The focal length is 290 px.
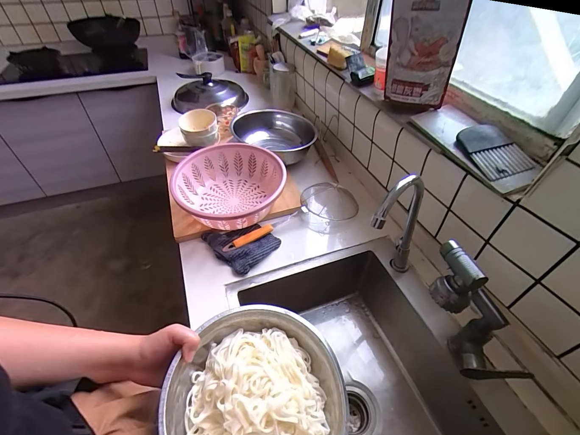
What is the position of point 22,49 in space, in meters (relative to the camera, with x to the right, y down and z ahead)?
(-1.706, -1.070, 1.845)

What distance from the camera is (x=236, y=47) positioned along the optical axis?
1572 millimetres

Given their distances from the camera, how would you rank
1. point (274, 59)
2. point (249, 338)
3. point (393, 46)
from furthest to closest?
point (274, 59) → point (393, 46) → point (249, 338)

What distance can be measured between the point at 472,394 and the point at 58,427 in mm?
637

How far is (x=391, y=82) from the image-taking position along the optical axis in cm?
70.5

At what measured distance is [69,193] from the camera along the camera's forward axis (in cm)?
206.7

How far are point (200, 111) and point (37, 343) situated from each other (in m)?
0.886

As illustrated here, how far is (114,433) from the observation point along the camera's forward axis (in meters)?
0.313

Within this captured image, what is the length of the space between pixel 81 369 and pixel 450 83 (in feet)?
2.815

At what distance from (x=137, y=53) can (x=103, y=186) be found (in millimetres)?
935

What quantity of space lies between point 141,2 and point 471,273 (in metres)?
2.562

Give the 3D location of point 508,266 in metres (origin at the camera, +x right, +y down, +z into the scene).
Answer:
(0.421, 0.094, 0.557)

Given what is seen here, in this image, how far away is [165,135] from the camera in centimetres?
105.5

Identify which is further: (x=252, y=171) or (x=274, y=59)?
(x=274, y=59)

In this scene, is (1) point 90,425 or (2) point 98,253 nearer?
(1) point 90,425

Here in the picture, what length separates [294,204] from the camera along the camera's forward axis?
2.771 feet

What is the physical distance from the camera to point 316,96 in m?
1.147

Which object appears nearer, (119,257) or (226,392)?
(226,392)

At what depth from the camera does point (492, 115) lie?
61.3cm

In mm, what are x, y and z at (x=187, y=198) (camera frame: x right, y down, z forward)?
(-287, -53, 807)

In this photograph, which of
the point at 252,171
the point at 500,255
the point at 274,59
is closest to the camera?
the point at 500,255

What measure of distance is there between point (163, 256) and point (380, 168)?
135.9 centimetres

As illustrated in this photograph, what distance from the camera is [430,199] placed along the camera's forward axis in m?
0.649
